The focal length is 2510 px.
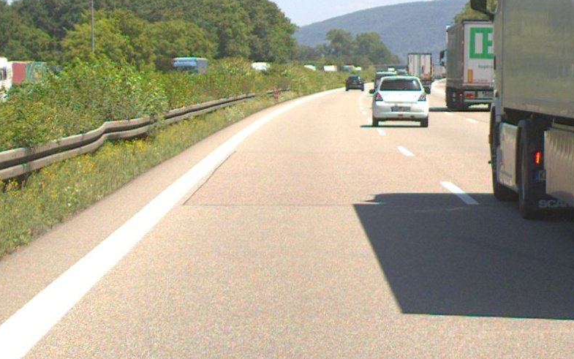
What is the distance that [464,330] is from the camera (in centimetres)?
1504

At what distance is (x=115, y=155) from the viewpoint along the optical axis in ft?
120

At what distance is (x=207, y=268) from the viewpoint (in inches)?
767

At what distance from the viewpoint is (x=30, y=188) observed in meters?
24.8

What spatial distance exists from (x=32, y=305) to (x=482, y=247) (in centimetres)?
644

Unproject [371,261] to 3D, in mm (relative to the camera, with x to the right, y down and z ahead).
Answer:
(695, 667, 20530)

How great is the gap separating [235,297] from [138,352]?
11.1ft

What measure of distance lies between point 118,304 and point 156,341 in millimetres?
2295

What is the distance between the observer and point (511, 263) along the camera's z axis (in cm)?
2030

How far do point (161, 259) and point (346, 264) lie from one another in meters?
1.54

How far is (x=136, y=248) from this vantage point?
72.1ft

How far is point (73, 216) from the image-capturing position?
991 inches

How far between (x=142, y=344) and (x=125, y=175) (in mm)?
19867

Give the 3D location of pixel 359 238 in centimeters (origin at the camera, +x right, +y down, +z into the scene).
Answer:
(67, 54, 2310)

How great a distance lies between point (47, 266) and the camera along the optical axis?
19491 mm

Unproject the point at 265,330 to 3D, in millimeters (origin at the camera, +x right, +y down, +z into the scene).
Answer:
(-129, 893, 14914)

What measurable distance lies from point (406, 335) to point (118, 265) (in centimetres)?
563

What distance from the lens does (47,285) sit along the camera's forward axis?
17847 millimetres
